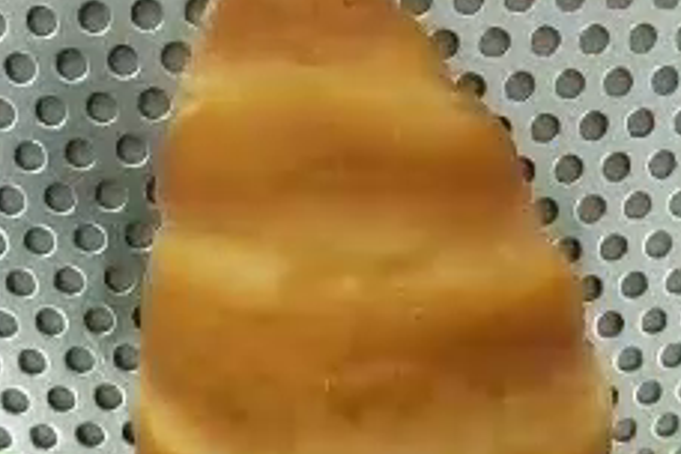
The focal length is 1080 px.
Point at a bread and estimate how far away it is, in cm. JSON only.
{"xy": [374, 395], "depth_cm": 12.8}
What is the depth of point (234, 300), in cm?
13.1
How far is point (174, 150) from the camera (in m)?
0.138
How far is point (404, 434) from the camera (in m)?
0.128
